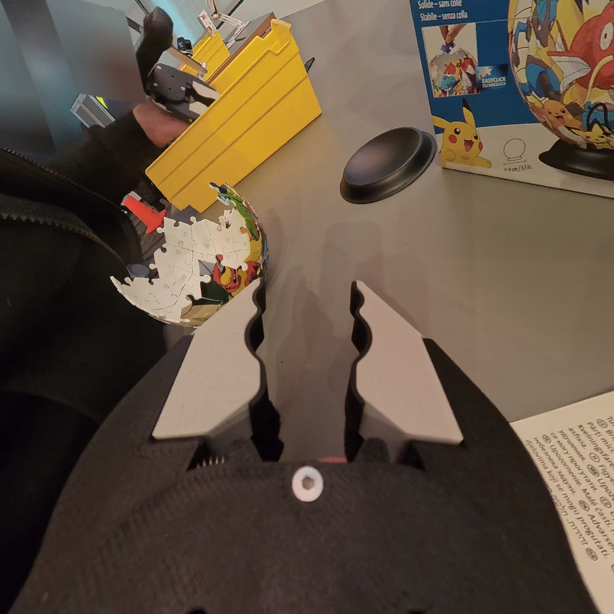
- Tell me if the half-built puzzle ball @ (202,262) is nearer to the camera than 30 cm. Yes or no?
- Yes.
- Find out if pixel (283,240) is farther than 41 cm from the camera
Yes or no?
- No.
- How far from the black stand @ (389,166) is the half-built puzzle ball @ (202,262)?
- About 17.9 cm.
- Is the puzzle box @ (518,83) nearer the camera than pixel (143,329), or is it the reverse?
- The puzzle box @ (518,83) is nearer.
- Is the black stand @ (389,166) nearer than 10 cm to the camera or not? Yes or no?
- No.
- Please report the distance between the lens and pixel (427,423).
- That's 6.5 cm.
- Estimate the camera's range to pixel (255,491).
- The camera is 4.9 cm from pixel (255,491).
